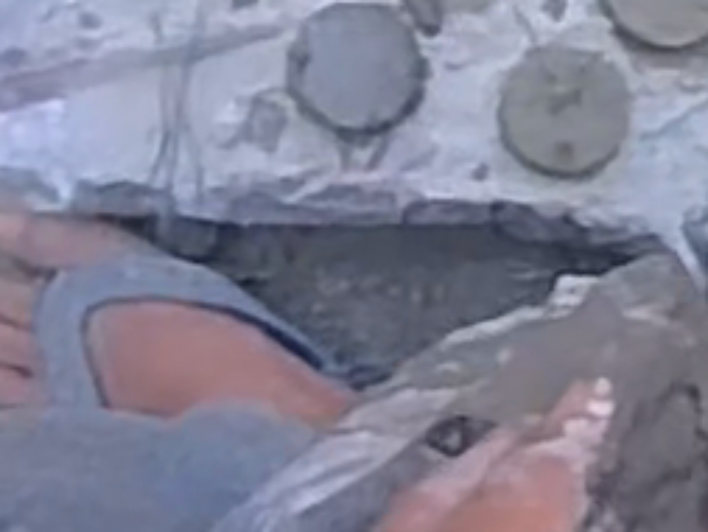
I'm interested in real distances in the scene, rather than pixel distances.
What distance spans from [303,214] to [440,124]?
5.7 centimetres

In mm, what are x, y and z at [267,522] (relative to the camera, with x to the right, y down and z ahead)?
(-21, 62, 474)

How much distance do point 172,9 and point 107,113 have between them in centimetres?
4.3

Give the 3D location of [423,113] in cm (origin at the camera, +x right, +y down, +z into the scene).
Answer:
(2.4, -5.3, 67.8)

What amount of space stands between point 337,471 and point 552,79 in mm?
219

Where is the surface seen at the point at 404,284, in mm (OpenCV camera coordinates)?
(19, 7, 741)

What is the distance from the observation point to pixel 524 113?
2.125 ft

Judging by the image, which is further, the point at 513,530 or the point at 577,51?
the point at 577,51

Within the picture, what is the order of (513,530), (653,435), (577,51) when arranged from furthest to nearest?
(577,51)
(653,435)
(513,530)

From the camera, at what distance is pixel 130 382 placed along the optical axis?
0.693 meters

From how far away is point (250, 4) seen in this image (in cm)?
67.2

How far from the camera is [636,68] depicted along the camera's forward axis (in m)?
0.662

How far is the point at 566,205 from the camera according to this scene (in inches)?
26.52

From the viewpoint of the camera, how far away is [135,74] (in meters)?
0.673

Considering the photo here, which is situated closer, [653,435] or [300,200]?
[653,435]

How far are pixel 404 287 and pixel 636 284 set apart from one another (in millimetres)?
287

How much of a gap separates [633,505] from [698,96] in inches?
10.21

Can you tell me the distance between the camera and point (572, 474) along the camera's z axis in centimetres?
39.5

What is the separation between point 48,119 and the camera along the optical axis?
0.681 meters

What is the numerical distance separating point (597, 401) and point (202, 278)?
30.3 cm

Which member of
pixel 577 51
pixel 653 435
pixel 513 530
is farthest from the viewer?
pixel 577 51

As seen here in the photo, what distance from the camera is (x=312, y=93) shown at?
66.0cm
